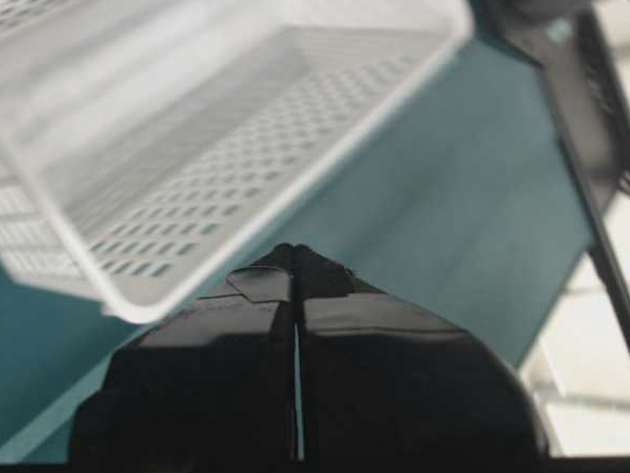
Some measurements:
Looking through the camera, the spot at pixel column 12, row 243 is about 304 mm away.
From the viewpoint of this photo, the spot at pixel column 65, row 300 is 358 mm away.
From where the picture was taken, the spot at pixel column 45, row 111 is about 356 mm away.
